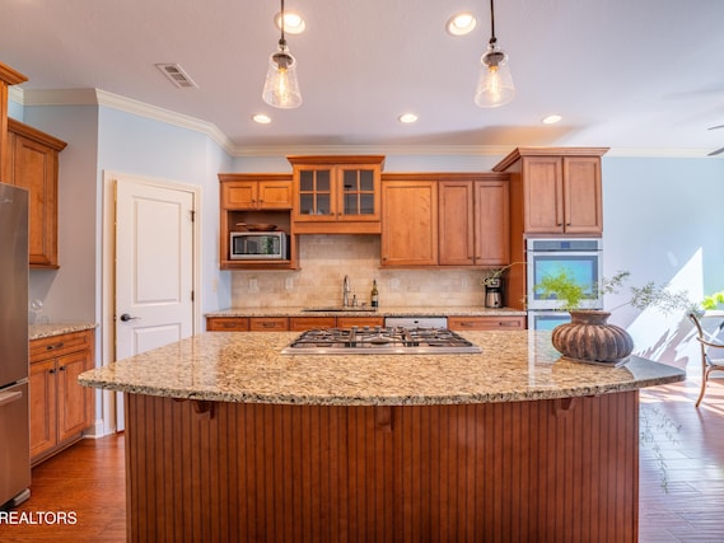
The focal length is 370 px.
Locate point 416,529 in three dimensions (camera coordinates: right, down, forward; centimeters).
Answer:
(19, 91, 130)

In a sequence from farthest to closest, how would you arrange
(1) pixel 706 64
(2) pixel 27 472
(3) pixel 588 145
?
1. (3) pixel 588 145
2. (1) pixel 706 64
3. (2) pixel 27 472

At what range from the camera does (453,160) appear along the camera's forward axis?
411cm

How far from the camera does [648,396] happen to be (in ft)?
11.8

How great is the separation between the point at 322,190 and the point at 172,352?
8.27ft

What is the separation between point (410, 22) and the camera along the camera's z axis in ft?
6.91

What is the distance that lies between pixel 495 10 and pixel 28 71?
3.15m

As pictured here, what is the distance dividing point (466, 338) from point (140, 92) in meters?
3.04

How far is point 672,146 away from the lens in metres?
4.09

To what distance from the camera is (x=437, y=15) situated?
2.05 meters

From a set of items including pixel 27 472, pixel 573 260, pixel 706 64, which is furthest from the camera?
pixel 573 260

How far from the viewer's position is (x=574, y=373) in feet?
3.96

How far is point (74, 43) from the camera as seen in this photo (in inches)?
92.3

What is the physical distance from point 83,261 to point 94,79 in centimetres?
136

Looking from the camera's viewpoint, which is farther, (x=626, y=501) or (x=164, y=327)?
(x=164, y=327)

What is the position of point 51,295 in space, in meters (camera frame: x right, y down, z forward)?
(-2.41, 0.19, 2.92)

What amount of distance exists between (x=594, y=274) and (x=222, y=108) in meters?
3.67

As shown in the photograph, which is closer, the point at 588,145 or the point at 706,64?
the point at 706,64

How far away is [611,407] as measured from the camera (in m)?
1.34

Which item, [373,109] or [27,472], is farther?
[373,109]

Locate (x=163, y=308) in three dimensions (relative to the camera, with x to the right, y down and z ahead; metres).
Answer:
(-1.71, 0.32, 3.21)

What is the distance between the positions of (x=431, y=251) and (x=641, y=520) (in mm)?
2516

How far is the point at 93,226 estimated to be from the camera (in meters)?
2.92
